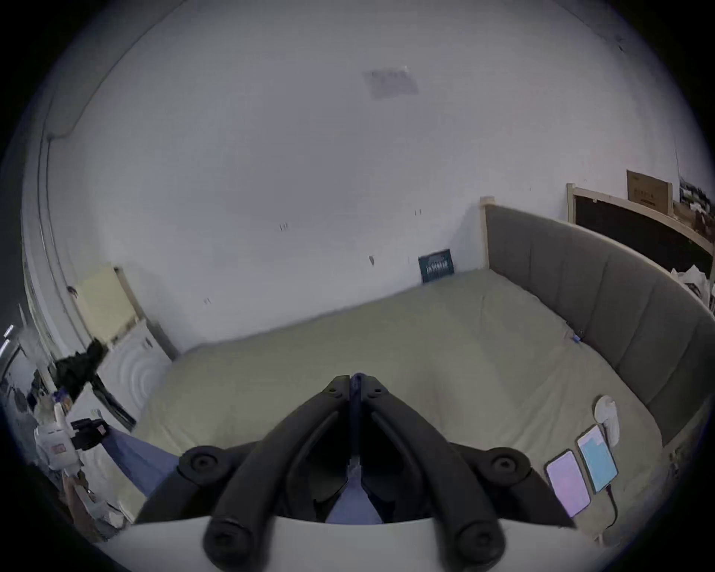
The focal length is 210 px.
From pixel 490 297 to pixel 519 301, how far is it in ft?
0.403

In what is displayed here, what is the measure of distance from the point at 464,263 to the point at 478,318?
0.464 m

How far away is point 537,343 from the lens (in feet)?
1.495

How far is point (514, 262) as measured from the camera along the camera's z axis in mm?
704

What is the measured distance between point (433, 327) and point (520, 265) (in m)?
0.433

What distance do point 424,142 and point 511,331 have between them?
33.28 inches

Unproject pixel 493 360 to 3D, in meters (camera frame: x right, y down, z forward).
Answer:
(0.385, 0.210, 0.497)

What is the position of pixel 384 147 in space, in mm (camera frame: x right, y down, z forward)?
(118, -606, 791)

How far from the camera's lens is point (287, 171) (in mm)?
815

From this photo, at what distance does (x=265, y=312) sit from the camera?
1.093m

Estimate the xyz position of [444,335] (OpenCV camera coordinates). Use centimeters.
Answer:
(29.5, 16.7, 66.5)

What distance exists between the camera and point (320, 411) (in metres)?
0.076

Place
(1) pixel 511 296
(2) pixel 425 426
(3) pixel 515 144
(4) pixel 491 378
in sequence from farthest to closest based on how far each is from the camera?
(3) pixel 515 144, (1) pixel 511 296, (4) pixel 491 378, (2) pixel 425 426

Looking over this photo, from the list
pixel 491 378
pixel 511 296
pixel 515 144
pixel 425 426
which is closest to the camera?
pixel 425 426

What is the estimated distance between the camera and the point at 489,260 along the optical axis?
90.5cm

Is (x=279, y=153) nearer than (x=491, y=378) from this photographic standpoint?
No

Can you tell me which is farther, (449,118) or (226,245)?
(226,245)

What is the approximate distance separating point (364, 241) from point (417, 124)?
0.615 metres

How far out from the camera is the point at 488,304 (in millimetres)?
697

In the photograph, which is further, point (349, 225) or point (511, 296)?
point (349, 225)

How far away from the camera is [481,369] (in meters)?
0.491

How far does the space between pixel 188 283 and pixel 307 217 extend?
84.0 cm

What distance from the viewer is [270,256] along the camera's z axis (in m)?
0.970
